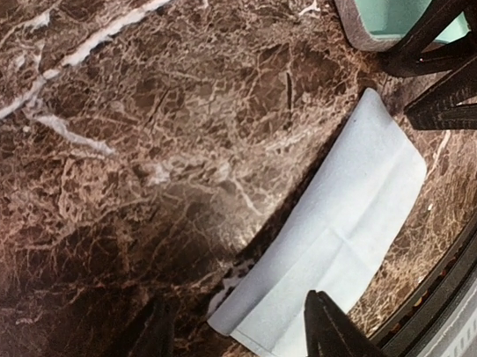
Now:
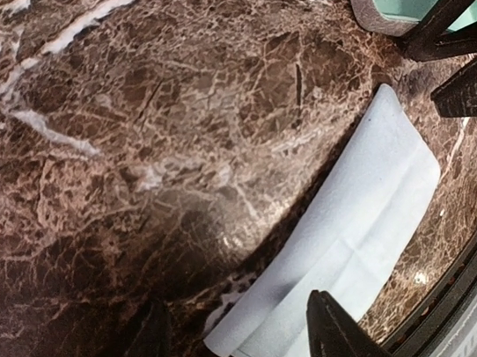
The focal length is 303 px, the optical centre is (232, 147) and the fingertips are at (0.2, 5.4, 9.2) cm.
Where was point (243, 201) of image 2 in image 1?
[241, 194]
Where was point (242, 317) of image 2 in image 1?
[241, 301]
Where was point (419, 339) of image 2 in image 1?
[413, 329]
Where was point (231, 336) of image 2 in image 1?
[232, 317]
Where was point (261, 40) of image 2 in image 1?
[255, 51]
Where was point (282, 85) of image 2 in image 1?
[274, 92]
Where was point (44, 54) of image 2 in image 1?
[64, 66]
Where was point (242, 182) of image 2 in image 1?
[240, 177]
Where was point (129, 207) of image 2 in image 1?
[141, 200]
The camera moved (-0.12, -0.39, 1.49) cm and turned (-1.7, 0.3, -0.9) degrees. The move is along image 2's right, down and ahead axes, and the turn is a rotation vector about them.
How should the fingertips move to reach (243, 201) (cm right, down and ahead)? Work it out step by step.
Match in image 1: (241, 194)
Lens distortion: small
Corrected for the turn = (241, 194) rotated by (1.7, -0.3, 0.9) degrees = (239, 185)
Disparity in y = 185 - 201 = -16 px
Pixels from centre = 185 - 147 = 38 px
Depth = (focal length · move down - pixels from centre · move ahead) / disparity = (303 · (-0.39) - 38 · 1.49) / (-16) = (-118.17 - 56.62) / (-16) = -174.79 / (-16) = 10.9 cm
Right of the camera = (x - centre x) · depth / focal length = (243 - 232) · 10.9 / 303 = 0.4 cm
Down from the camera = (y - centre y) · depth / focal length = (201 - 147) · 10.9 / 303 = 1.9 cm
Offset = (right, down, depth) - fingertips = (0.4, 1.9, 10.9) - (0.2, 5.4, 9.2) = (0.2, -3.5, 1.7) cm
Would closing now pinch that exact spot? no
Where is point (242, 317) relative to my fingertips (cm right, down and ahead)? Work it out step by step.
Match in image 1: (241, 301)
Lens distortion: too large to triangulate
Estimated depth ≈ 9.8 cm
Right of the camera ≈ 0.3 cm
Down from the camera ≈ 6.1 cm
Offset = (right, down, depth) - fingertips = (0.3, 6.1, 9.8) - (0.2, 5.4, 9.2) = (0.1, 0.7, 0.6) cm
Would closing now pinch that exact spot? yes
